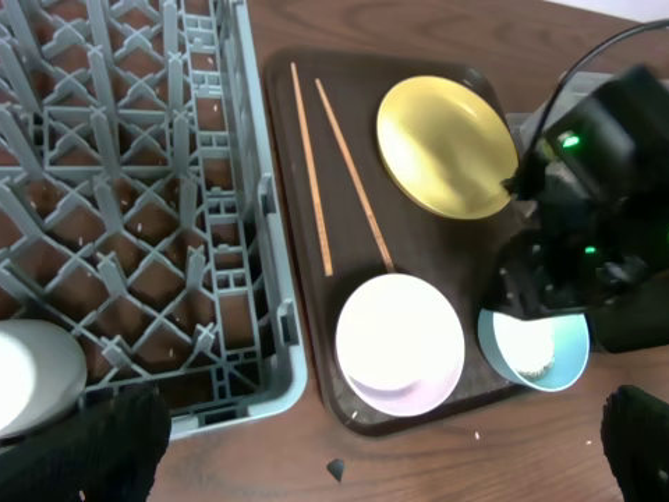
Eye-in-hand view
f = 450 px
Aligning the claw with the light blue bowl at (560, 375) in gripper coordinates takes 186 mm to the right and 245 mm down.
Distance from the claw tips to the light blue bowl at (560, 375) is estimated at 422 mm.
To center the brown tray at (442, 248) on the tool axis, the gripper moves 69 mm to the right and 141 mm down.
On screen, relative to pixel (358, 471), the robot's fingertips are higher.
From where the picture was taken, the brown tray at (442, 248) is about 492 mm away.
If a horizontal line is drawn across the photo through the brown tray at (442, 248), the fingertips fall below it.
